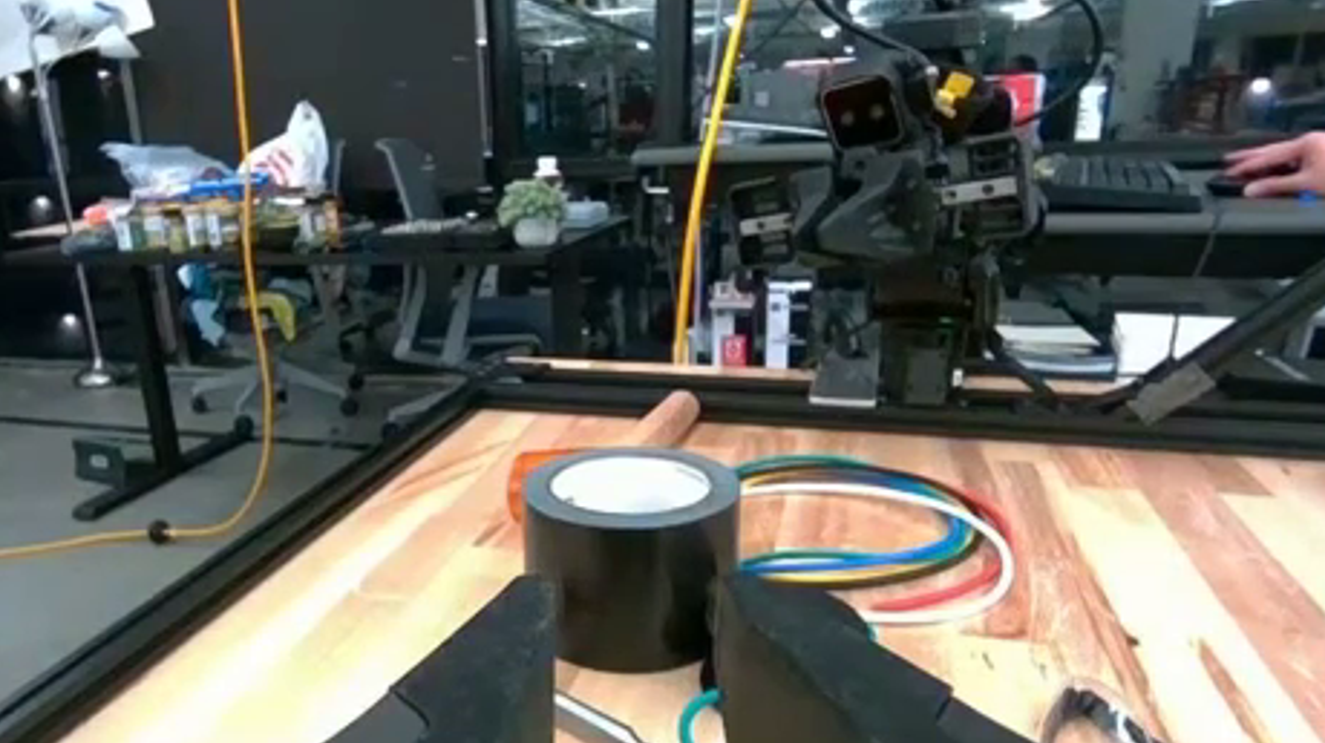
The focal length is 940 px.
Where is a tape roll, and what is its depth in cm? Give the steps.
Location: (646, 560)
Opposite edges: (525, 561), (735, 561)
Size in pixels = 735 - 525 = 210 px
Actual size ~ 9.7 cm
Distance = focal length * actual size / size in pixels = 940 * 9.7 / 210 = 43.4 cm
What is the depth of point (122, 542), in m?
2.572
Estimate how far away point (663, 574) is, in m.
0.409
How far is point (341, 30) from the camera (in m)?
3.524
